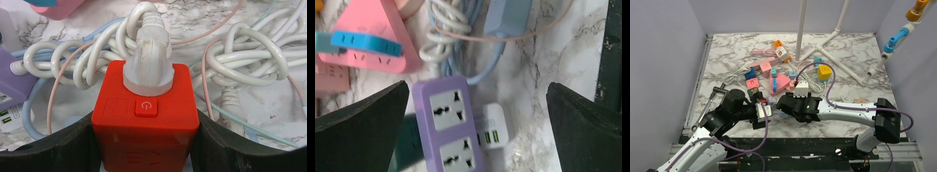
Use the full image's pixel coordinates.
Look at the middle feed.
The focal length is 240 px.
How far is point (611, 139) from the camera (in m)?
0.074
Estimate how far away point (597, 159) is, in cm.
8.3
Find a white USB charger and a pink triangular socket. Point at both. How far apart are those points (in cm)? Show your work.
White USB charger: at (494, 133), depth ≈ 26.8 cm
Pink triangular socket: at (367, 26), depth ≈ 31.3 cm
Difference in the image plane ≈ 20.8 cm
Depth difference = 31.3 − 26.8 = 4.5 cm
Total distance = √(difference in the image plane² + depth difference²) = √(20.8² + 4.5²) = 21.3 cm
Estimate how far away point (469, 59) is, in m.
0.323
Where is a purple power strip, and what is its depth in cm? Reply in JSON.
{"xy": [451, 148], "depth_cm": 22.1}
